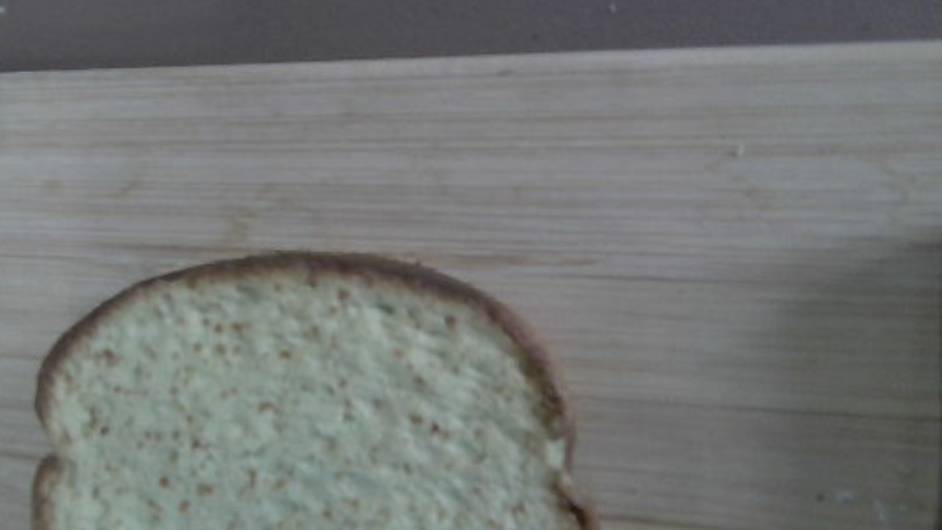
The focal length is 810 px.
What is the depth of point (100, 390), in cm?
15.8
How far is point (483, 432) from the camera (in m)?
0.139
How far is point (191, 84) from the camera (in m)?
0.169
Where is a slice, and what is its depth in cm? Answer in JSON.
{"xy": [315, 448], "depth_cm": 14.5}
